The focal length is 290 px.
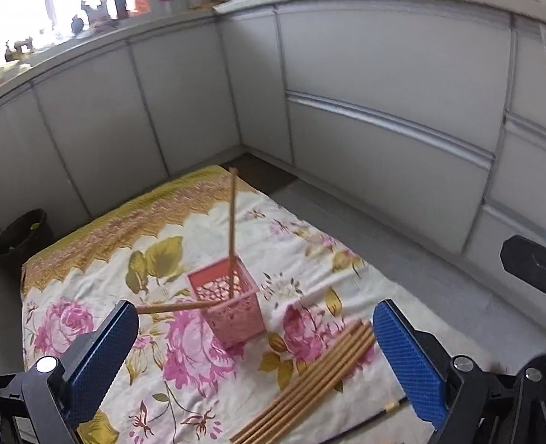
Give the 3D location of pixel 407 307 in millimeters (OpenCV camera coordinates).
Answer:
(201, 126, 388)

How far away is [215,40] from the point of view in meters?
1.069

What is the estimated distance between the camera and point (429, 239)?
2.644ft

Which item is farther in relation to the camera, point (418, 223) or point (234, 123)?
point (234, 123)

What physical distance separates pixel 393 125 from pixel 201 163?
92.1cm

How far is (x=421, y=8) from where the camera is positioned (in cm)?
44.9

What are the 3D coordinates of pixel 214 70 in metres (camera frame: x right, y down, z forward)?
(-0.251, -0.671, 1.140)

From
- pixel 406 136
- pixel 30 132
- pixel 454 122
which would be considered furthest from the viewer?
pixel 30 132

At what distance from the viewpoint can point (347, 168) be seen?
0.934 meters

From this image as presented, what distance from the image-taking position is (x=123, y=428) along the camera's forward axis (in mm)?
278

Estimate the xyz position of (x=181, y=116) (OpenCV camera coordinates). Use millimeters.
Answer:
(-393, -458, 1154)

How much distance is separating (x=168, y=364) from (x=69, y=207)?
0.967m

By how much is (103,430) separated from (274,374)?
25.9 centimetres

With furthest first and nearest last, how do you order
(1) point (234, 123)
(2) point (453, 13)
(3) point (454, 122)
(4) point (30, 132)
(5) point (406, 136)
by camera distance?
1. (1) point (234, 123)
2. (4) point (30, 132)
3. (5) point (406, 136)
4. (3) point (454, 122)
5. (2) point (453, 13)

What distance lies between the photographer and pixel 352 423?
275mm

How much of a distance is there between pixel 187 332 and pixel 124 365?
0.115 m

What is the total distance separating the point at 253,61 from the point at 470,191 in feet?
2.934

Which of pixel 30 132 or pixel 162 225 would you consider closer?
pixel 162 225

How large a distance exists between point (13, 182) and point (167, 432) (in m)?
1.077

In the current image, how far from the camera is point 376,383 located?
1.019 ft

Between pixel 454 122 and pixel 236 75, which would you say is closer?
pixel 454 122

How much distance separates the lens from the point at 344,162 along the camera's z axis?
0.938 meters

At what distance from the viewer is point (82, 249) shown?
55.9 centimetres
